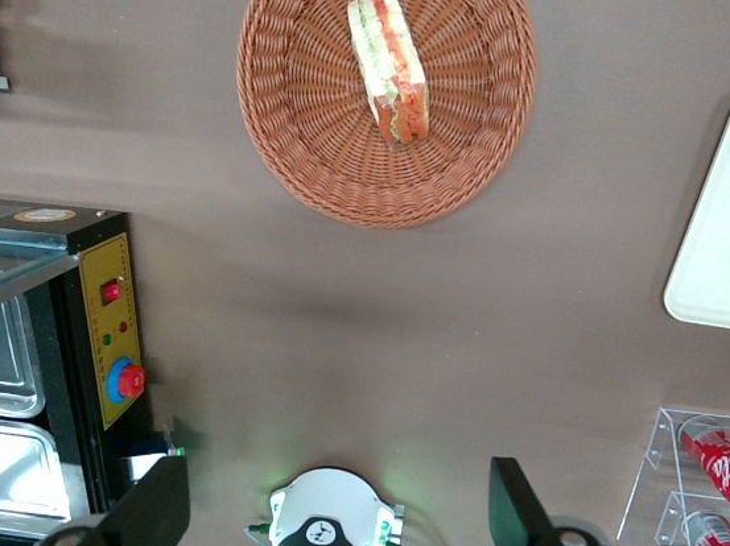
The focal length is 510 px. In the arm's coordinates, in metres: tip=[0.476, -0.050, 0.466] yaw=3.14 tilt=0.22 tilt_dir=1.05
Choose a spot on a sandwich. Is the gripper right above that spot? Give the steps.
Sandwich: at (387, 60)
Going straight down, the gripper lands at: (408, 217)
Offset right in the picture: about -0.016 m
Offset up in the picture: about 0.149 m
Picture right, in the arm's axes = (cos(yaw), sin(yaw)) = (cos(3.14), sin(3.14)) = (-1.000, 0.002)
Picture up, in the arm's axes = (-sin(yaw), cos(yaw)) = (-0.002, -1.000)
Move = offset right * picture right + offset up * picture up = -0.016 * (-1.000, 0.002) + 0.149 * (-0.002, -1.000) = (0.016, -0.149) m
Target = tip + move = (0.476, -0.050) + (0.016, -0.149) = (0.492, -0.199) m
Distance to move = sqrt(0.016^2 + (-0.149)^2) = 0.150 m
Lined up (within 0.02 m)? 0.150 >= 0.02, so no
